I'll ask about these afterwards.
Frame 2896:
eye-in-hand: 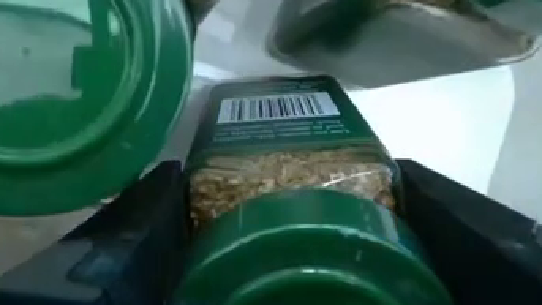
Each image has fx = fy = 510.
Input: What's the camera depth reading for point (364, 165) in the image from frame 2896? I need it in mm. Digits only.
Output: 95
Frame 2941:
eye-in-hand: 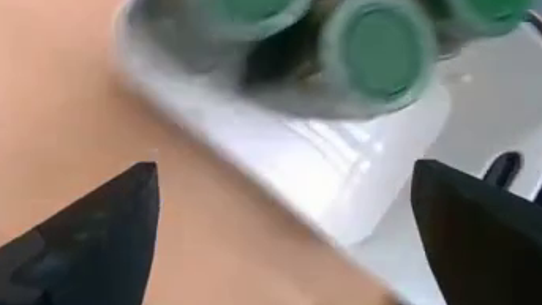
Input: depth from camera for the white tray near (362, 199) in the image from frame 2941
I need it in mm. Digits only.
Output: 313
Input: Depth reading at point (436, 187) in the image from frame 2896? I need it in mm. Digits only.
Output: 95
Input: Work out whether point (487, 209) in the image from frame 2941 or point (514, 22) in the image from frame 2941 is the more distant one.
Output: point (514, 22) in the image from frame 2941
